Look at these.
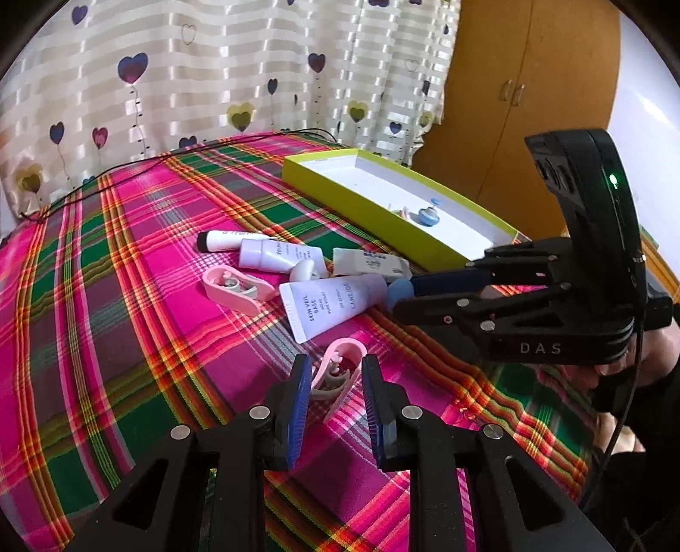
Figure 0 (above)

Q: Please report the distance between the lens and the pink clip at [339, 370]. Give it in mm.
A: 144 mm
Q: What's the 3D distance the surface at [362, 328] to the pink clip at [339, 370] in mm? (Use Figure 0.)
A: 39 mm
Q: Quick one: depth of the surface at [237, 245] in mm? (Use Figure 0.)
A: 204 mm
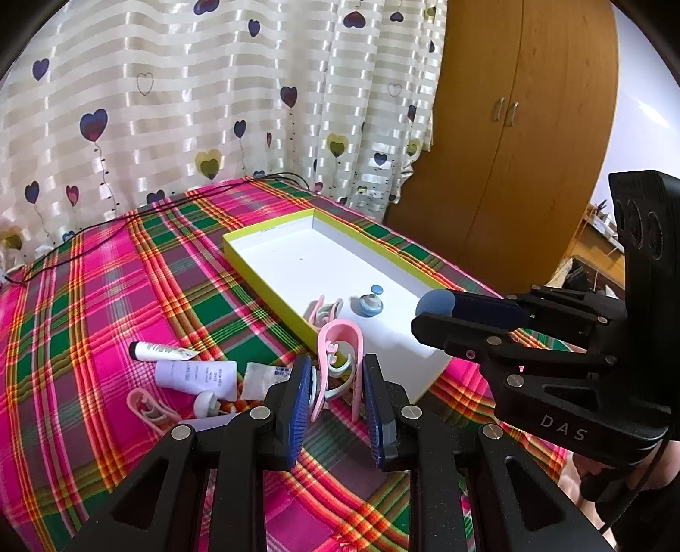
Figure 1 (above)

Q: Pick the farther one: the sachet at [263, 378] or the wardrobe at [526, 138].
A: the wardrobe
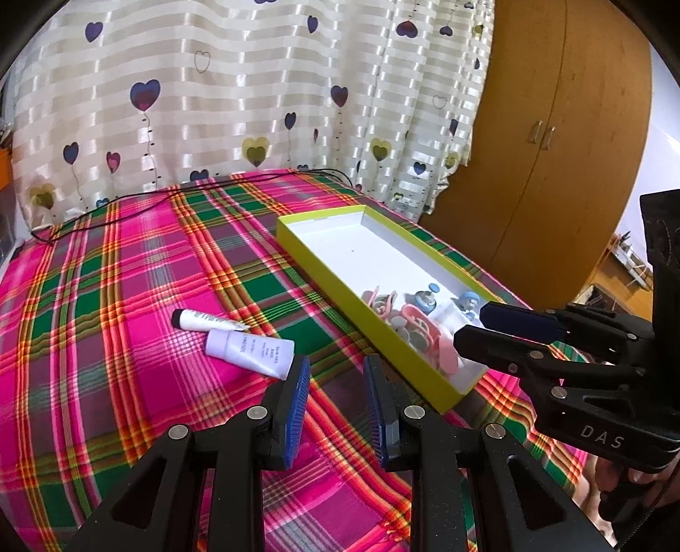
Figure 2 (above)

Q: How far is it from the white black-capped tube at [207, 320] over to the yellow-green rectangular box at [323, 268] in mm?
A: 120 mm
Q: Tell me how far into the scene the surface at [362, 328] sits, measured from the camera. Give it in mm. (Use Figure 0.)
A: 176 mm
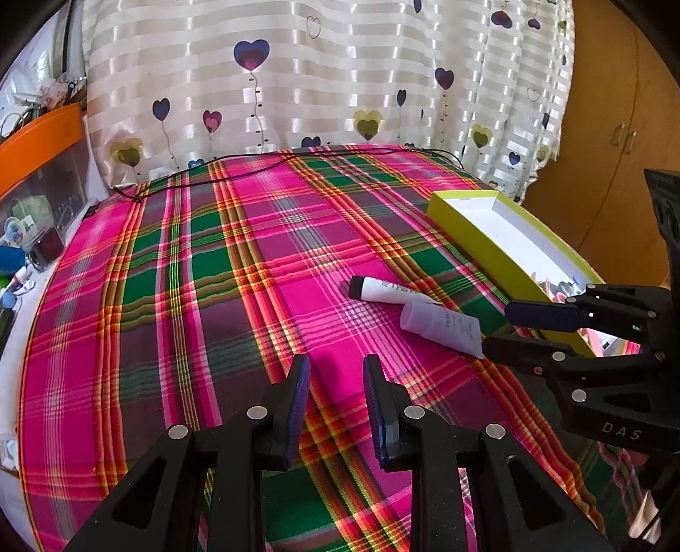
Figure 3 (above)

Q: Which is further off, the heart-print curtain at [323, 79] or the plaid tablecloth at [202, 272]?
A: the heart-print curtain
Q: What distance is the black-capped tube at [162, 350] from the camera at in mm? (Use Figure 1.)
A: 183 mm
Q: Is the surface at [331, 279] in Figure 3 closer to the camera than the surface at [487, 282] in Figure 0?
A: no
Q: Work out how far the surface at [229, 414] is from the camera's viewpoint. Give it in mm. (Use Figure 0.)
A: 117 mm
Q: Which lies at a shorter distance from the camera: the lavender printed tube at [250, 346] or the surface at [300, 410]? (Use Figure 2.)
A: the surface at [300, 410]
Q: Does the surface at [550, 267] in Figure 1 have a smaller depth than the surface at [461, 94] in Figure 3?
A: no
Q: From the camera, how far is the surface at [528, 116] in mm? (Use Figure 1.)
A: 636 mm
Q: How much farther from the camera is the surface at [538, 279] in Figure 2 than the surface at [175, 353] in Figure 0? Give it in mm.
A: 712 mm
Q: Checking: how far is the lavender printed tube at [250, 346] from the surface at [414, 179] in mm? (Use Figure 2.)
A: 901 mm
